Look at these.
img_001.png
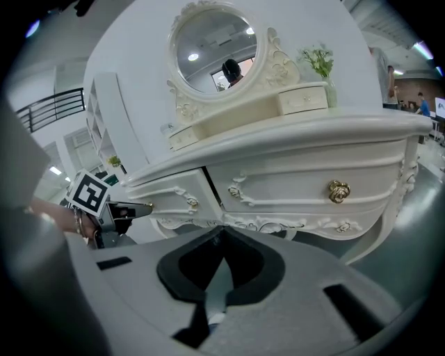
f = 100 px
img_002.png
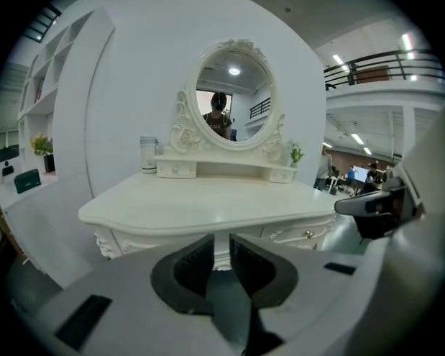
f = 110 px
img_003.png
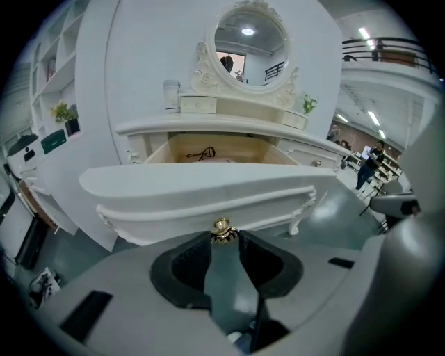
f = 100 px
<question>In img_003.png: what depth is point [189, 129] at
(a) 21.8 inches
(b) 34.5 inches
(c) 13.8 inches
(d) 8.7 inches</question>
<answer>(d) 8.7 inches</answer>
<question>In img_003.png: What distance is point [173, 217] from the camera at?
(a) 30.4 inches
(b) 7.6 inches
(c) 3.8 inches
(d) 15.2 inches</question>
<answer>(c) 3.8 inches</answer>
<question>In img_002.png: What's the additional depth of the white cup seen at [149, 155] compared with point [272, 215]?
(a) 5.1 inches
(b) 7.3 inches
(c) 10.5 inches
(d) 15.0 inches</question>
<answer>(b) 7.3 inches</answer>
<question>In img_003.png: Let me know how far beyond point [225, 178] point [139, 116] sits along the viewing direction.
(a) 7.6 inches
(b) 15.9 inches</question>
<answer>(b) 15.9 inches</answer>
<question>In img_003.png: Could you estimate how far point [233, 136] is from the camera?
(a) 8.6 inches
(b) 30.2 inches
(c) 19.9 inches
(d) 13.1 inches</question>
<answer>(d) 13.1 inches</answer>
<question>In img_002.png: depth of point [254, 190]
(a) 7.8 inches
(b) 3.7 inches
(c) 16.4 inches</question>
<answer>(c) 16.4 inches</answer>
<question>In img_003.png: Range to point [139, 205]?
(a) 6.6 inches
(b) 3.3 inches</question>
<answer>(b) 3.3 inches</answer>
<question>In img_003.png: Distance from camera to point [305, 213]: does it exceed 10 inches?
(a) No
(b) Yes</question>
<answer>(a) No</answer>
